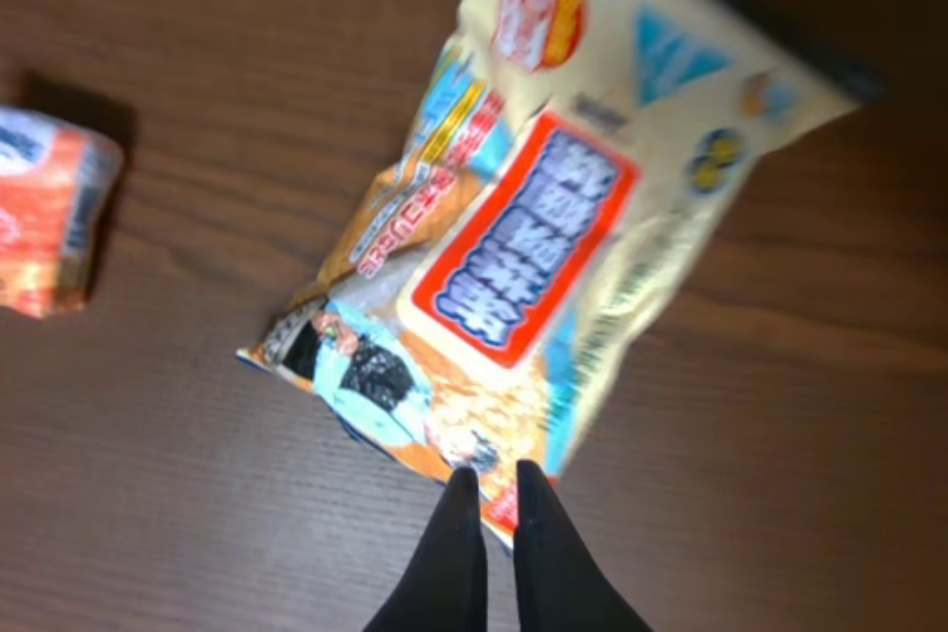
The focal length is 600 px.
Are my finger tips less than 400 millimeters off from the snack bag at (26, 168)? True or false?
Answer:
True.
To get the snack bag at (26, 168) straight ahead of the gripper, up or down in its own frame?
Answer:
Up.
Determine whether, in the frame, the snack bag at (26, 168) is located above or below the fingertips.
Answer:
Above.
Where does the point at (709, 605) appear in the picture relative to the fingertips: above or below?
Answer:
Below.
